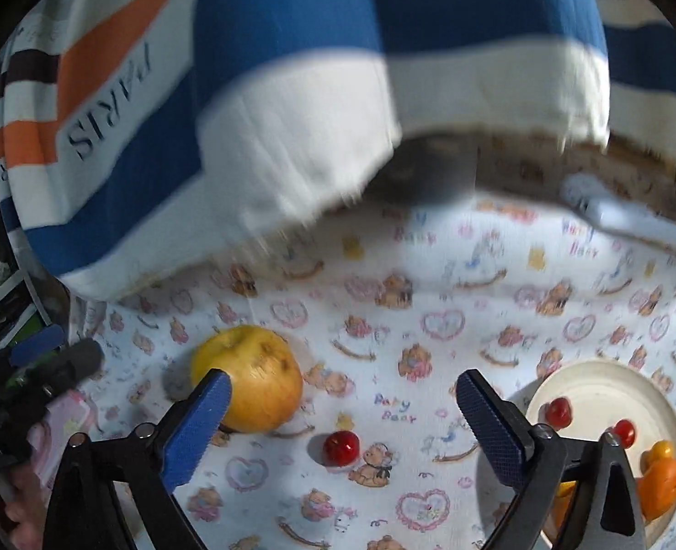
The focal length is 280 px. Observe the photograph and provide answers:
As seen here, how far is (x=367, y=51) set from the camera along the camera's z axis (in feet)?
0.286

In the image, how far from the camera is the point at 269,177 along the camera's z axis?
79 mm

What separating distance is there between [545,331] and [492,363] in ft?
0.183

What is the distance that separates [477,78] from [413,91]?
0.035 metres

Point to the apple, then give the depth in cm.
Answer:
(253,378), 17.3 cm

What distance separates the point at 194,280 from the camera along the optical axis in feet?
0.844

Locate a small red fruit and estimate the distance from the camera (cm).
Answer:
[341, 447], 16.5 cm

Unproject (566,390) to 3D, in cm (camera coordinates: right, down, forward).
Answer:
(19.4, 9.5, 16.3)

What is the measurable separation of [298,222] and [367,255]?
11.3 cm

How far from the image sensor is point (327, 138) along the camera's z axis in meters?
0.078

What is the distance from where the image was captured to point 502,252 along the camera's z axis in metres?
0.166

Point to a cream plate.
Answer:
(605, 385)

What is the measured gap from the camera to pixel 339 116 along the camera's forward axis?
79mm

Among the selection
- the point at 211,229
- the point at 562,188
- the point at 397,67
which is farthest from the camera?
the point at 562,188

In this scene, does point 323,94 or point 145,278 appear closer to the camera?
point 323,94

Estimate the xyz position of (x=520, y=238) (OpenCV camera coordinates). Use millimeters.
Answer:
(122, -26, 159)

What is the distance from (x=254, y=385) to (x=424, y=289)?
13.7 centimetres

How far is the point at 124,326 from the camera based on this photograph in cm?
30.7

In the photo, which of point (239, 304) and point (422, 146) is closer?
point (422, 146)

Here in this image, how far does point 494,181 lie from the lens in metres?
0.224
